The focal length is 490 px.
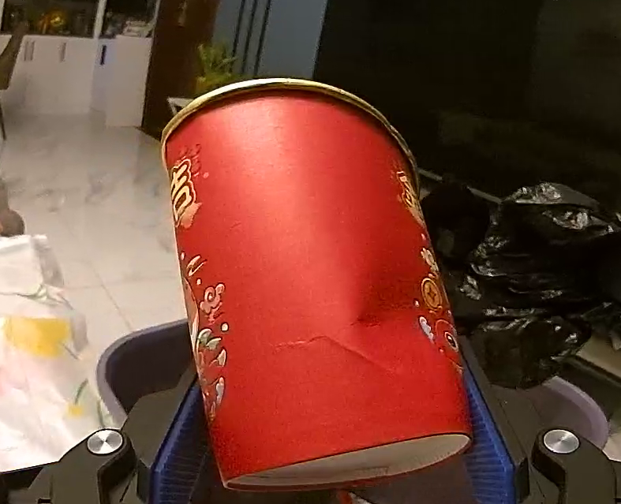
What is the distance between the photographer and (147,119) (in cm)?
403.8

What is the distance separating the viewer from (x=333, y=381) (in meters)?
0.083

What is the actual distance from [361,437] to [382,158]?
62 mm

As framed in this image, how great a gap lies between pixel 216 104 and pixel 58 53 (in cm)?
485.5

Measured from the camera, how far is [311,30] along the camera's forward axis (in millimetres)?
2347

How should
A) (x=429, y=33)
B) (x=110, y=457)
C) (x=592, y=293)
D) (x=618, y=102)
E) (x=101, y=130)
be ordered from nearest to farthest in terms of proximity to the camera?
(x=110, y=457) < (x=592, y=293) < (x=618, y=102) < (x=429, y=33) < (x=101, y=130)

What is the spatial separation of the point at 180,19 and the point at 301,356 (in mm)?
4082

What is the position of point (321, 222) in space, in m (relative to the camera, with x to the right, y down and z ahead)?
(0.002, -0.006, 0.095)

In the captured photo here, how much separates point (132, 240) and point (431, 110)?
4.176ft

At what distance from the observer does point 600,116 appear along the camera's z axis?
1.224 meters

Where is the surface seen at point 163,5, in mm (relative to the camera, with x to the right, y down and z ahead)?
(-1335, -2176, 3750)

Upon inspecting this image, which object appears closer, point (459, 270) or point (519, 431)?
point (519, 431)

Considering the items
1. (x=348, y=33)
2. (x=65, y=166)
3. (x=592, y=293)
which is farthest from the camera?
(x=65, y=166)

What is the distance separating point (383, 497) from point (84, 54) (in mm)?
4791

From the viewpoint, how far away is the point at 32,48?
372.0 cm

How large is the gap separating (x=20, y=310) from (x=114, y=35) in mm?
4448

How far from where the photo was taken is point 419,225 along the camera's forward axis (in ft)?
0.363

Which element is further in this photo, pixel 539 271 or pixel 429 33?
pixel 429 33

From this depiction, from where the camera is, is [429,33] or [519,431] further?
[429,33]

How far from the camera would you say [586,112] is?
125.6cm

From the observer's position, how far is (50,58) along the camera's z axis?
12.668ft

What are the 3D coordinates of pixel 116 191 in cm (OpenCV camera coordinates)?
(-102.7, -31.2, 238.8)

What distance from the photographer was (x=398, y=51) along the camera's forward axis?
176.7 cm
